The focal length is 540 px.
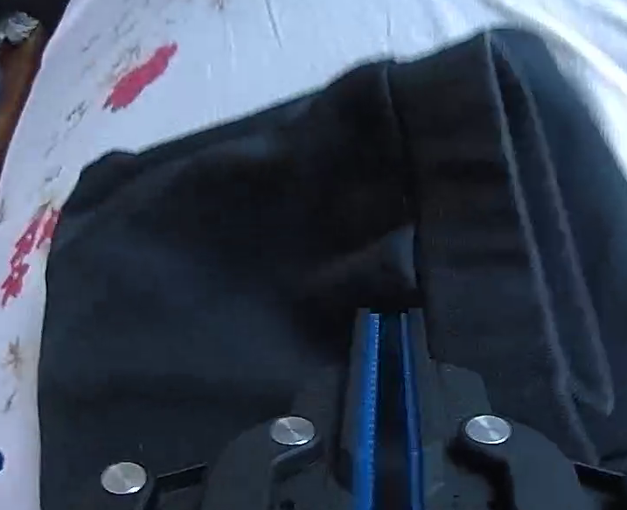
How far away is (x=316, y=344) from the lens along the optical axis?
0.187m

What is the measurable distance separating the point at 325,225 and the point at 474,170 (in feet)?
0.197

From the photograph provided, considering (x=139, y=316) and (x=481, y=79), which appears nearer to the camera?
(x=481, y=79)

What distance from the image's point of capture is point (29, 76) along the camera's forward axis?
1.175 m

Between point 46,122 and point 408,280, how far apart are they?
67.7 centimetres

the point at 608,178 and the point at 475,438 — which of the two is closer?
the point at 475,438

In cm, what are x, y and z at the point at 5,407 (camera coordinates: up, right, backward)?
(-13.2, -26.0, -38.7)

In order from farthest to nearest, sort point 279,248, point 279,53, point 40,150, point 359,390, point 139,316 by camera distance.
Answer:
point 40,150 > point 279,53 > point 139,316 > point 279,248 > point 359,390

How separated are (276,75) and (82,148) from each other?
27.1cm

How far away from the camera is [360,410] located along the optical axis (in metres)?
0.085

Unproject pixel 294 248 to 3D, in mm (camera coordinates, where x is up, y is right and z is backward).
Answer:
(3, -7, -203)

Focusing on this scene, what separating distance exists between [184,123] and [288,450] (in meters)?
0.381

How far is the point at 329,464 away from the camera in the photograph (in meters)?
0.077

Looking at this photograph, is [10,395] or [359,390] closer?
[359,390]

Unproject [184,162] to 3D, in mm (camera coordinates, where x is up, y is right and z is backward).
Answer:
(41, -59, -238)

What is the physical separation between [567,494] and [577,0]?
27.8cm

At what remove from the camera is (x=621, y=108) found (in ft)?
0.678

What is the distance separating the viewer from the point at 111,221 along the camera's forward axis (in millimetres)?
263

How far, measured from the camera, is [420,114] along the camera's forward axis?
16.9 centimetres

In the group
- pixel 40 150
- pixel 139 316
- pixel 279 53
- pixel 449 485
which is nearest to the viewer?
pixel 449 485

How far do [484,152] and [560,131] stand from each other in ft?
0.128

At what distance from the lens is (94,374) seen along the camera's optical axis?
23.4 cm

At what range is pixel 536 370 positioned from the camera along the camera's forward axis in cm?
13.1
